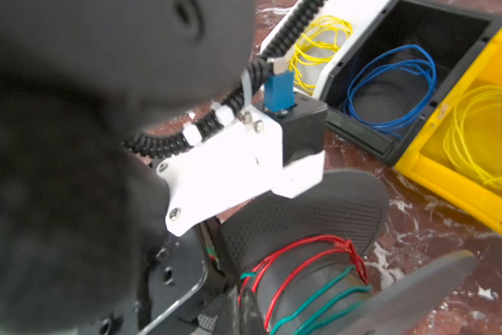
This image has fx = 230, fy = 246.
Q1. Where, right or left, would the yellow coil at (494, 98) be in a top-bottom flipped copy of the picture?
A1. Right.

Q2. Bucketing x into two bins where bin 0 is the left half, which does the yellow coil fall in, column 0 or column 1?
A2. Column 1.

